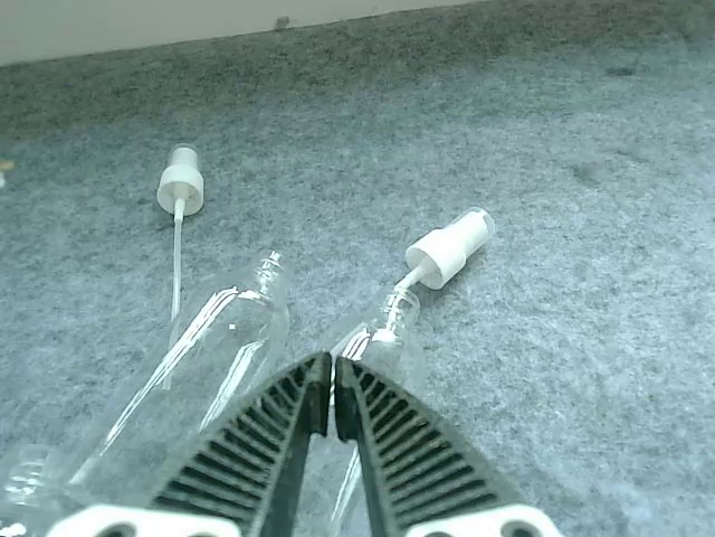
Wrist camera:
Tell me the distance from the camera to the surface at (550, 171). Measure in cm.
=> 27.8 cm
Tell me the distance from the camera to the surface at (571, 283). Measure in cm.
=> 22.9 cm
Tell me the distance from the camera to the surface at (375, 284). Measure in cm.
=> 23.5 cm
